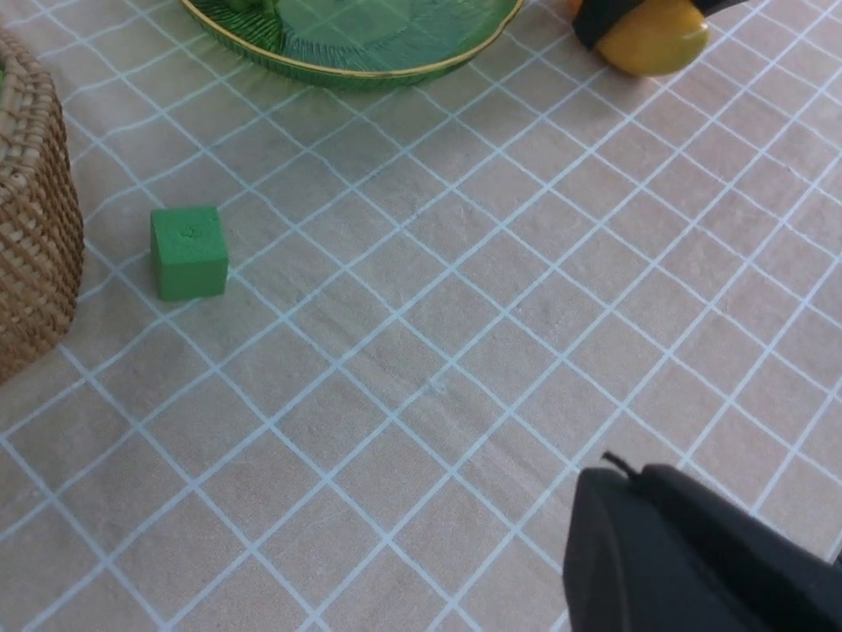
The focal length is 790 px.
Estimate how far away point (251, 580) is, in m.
0.35
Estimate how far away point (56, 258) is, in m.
0.35
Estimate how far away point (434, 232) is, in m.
0.47
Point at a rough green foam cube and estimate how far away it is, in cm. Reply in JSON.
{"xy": [187, 238], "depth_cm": 40.1}
